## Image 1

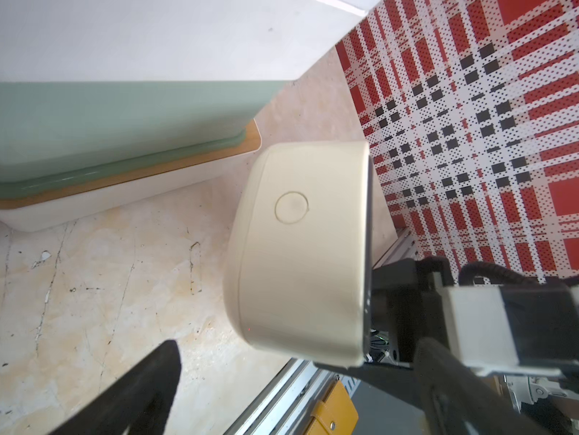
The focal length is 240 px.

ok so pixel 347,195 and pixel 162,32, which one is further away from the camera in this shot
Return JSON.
{"estimate": "pixel 347,195"}
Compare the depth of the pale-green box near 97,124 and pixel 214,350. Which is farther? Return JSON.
{"estimate": "pixel 214,350"}
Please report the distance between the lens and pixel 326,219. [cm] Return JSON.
{"estimate_cm": 10.8}
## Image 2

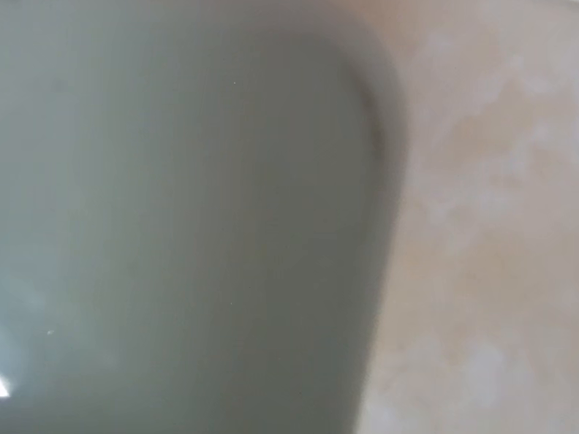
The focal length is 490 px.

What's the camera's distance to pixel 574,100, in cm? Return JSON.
{"estimate_cm": 17.1}
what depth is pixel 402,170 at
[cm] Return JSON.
{"estimate_cm": 15.9}
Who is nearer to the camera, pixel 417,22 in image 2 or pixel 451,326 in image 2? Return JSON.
{"estimate": "pixel 417,22 in image 2"}
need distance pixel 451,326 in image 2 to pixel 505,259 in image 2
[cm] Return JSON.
{"estimate_cm": 2.5}
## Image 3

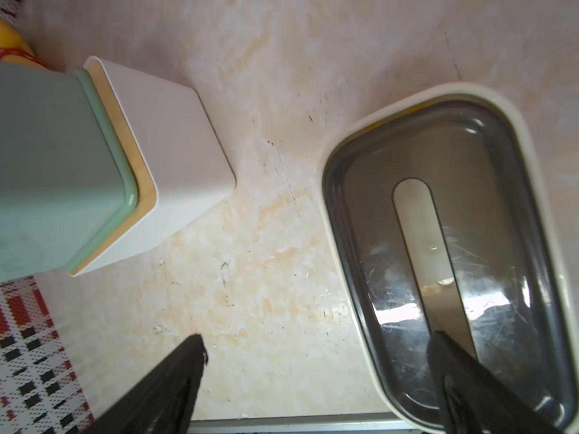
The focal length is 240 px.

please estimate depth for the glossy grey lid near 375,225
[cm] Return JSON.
{"estimate_cm": 15.5}
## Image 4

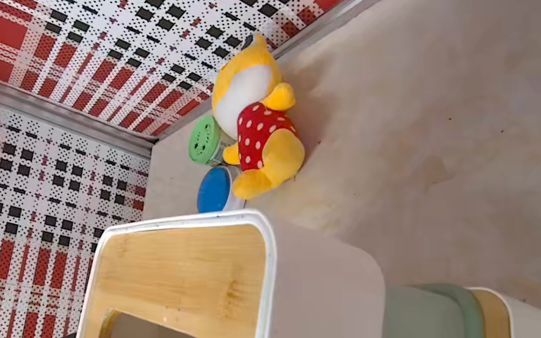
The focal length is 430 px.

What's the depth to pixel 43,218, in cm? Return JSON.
{"estimate_cm": 76.7}
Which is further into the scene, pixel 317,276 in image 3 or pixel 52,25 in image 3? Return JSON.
{"estimate": "pixel 52,25 in image 3"}
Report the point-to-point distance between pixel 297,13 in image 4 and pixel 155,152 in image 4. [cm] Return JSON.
{"estimate_cm": 40.4}
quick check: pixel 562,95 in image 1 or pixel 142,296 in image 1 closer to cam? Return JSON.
{"estimate": "pixel 142,296 in image 1"}
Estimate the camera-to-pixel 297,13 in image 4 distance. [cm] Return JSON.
{"estimate_cm": 63.9}
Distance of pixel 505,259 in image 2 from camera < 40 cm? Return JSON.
{"estimate": true}
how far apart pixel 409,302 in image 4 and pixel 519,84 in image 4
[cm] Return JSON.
{"estimate_cm": 23.2}
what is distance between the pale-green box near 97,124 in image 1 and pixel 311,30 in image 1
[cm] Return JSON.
{"estimate_cm": 11.4}
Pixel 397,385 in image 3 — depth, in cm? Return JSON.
{"estimate_cm": 16.5}
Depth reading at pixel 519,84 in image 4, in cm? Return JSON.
{"estimate_cm": 38.0}
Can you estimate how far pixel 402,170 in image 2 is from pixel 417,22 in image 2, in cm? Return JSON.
{"estimate_cm": 4.0}
